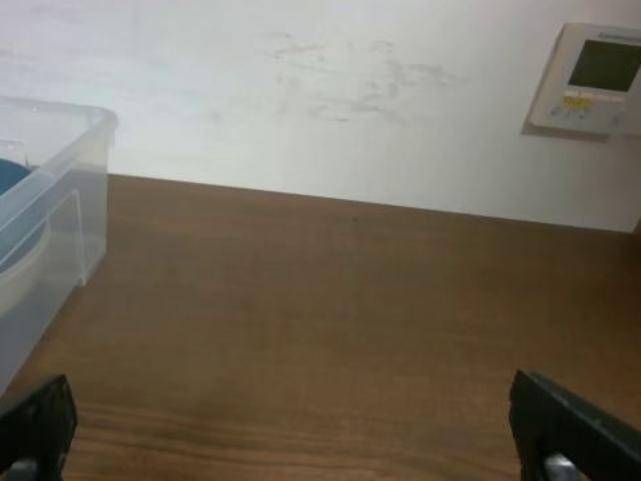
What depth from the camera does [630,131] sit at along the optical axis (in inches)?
24.30

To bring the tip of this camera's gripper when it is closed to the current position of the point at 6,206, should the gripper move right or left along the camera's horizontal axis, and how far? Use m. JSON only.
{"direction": "left", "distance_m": 0.157}

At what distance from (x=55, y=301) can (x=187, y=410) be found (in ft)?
0.484

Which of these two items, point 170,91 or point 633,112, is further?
point 633,112

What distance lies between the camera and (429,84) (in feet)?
1.875

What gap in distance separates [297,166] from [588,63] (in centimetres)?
38.7

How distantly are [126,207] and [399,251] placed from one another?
33.6 centimetres

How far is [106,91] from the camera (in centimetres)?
53.9

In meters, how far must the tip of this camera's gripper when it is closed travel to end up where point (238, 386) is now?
0.230

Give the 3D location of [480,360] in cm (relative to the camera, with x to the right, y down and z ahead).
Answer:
(13.5, 10.1, 38.0)

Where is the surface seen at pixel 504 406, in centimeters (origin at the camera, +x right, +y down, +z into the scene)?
(13.8, 12.6, 33.9)

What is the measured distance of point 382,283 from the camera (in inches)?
18.10

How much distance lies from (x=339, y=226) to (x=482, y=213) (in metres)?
0.244

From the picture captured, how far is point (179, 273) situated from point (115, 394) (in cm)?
15.1

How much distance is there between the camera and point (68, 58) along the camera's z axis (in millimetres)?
515

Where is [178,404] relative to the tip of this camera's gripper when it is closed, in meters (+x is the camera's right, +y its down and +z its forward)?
(-0.088, 0.076, 0.191)

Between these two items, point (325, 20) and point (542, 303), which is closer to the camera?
point (542, 303)

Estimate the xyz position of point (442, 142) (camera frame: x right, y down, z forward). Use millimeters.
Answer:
(166, -135, 611)

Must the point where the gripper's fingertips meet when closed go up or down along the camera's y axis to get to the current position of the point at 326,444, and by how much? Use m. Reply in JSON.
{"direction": "down", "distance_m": 0.097}

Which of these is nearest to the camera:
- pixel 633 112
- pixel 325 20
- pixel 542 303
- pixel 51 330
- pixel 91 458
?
pixel 91 458

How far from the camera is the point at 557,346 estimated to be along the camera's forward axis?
41.7 centimetres

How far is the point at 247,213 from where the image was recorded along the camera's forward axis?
21.66 inches

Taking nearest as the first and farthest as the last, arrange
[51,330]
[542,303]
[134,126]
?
[51,330] < [542,303] < [134,126]

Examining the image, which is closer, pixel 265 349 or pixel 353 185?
pixel 265 349

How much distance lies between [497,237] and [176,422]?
0.489 metres

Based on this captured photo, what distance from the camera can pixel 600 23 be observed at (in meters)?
0.549

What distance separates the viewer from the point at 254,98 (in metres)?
0.561
